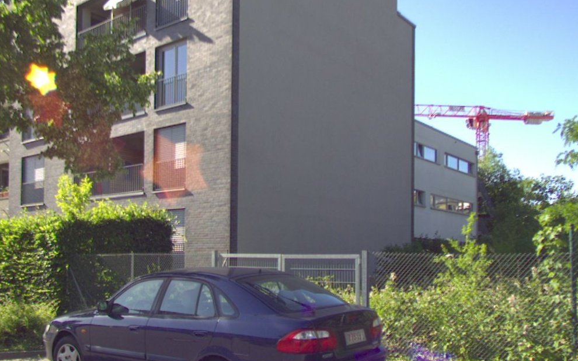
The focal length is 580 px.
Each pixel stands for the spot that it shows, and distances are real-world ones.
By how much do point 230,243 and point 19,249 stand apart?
21.3ft

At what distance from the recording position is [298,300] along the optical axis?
544 cm

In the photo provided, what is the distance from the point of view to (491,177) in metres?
50.5

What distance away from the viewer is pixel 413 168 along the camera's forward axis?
3001 centimetres

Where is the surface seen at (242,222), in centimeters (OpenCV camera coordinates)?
(-155, 133, 1896)

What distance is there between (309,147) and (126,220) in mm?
9294

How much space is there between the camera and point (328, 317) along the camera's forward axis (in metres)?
5.04

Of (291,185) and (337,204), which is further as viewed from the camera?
(337,204)

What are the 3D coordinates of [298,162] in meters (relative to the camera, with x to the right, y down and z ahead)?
(0.31, -0.63, 21.87)

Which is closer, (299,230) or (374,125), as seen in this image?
(299,230)

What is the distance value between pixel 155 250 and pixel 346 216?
1055 centimetres

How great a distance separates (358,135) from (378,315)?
66.6 ft

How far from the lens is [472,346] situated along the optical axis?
785 cm

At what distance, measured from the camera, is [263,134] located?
2021 cm

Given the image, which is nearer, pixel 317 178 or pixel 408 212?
pixel 317 178

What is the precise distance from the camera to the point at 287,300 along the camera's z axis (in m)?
5.30

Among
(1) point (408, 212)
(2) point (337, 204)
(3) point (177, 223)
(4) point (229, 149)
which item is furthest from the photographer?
(1) point (408, 212)

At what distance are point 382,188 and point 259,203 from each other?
30.4 ft

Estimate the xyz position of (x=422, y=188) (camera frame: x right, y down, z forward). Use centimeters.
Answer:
(826, 56, 3759)

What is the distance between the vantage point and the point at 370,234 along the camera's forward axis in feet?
85.5

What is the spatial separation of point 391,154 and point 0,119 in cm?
2148

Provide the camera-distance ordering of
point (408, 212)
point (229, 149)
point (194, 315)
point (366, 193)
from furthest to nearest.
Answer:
point (408, 212)
point (366, 193)
point (229, 149)
point (194, 315)

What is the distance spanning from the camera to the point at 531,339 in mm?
7471
